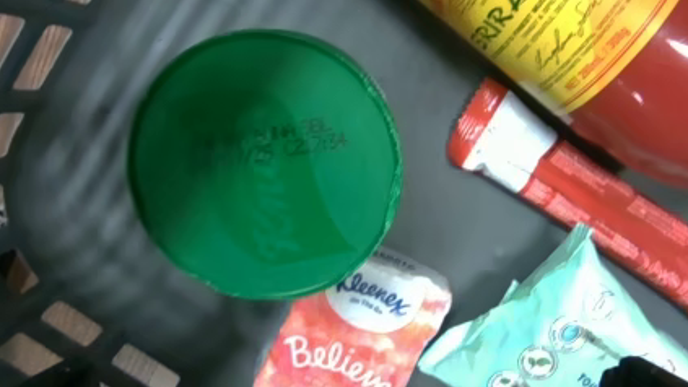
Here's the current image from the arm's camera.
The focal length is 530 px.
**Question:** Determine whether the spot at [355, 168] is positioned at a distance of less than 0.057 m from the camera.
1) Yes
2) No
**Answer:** 2

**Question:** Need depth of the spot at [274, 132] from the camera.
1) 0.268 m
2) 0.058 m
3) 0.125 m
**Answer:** 3

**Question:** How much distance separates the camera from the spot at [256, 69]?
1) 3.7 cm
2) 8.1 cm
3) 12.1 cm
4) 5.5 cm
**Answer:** 3

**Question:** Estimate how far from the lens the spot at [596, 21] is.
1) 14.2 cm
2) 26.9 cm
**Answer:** 1

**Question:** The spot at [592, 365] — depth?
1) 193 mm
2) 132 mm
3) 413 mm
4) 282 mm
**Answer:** 1

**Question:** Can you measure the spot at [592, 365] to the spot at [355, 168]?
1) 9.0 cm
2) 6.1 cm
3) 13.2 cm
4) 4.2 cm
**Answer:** 3

